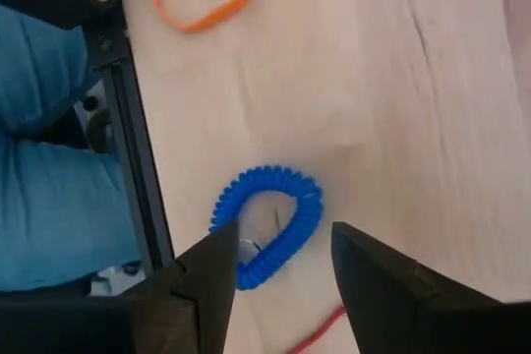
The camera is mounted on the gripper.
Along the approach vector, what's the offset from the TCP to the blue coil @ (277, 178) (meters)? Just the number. 0.027
